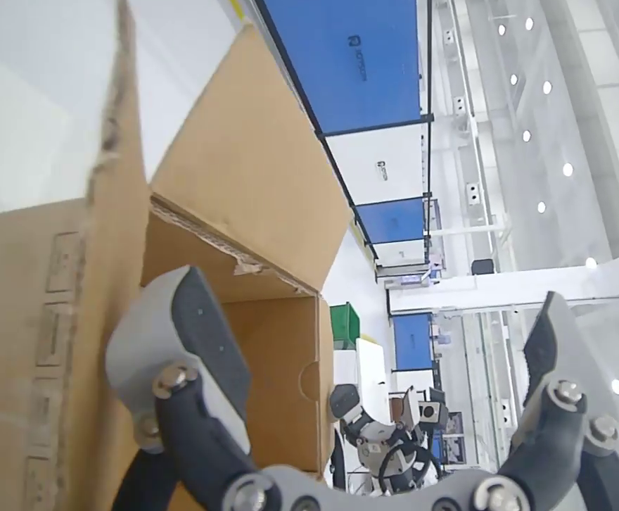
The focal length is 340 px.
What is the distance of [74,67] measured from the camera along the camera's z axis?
1.061 meters

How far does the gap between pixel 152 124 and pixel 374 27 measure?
163.8cm

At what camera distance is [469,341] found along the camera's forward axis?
239.20 inches

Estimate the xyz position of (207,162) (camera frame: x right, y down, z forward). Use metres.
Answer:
(-0.061, -0.057, 0.223)

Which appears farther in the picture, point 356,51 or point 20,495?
point 356,51

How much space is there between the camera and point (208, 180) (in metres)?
0.228

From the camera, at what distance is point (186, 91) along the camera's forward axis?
156.8 cm

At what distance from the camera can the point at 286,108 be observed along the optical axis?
27.1 cm

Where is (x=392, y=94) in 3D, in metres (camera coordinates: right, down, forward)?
(0.657, -1.294, 2.687)

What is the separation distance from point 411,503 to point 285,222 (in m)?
0.285

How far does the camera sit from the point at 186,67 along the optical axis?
158.2 cm

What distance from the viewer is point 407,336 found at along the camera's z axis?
20.349ft

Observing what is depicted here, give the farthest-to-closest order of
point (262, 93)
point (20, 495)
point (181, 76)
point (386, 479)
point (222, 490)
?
point (181, 76) → point (386, 479) → point (262, 93) → point (20, 495) → point (222, 490)

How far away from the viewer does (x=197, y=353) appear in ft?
0.297

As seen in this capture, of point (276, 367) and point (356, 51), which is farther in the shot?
point (356, 51)

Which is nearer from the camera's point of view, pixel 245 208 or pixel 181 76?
pixel 245 208

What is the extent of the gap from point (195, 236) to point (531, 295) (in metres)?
5.504

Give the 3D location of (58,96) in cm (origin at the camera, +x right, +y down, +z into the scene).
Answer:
(-65.7, -41.7, 100.0)

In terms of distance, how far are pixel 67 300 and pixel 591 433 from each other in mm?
231

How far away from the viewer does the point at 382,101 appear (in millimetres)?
2764

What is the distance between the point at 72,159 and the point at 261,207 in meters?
0.193

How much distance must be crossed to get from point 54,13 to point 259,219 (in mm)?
1162

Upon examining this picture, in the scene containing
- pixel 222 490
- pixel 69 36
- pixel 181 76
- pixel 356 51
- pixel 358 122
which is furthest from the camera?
pixel 358 122
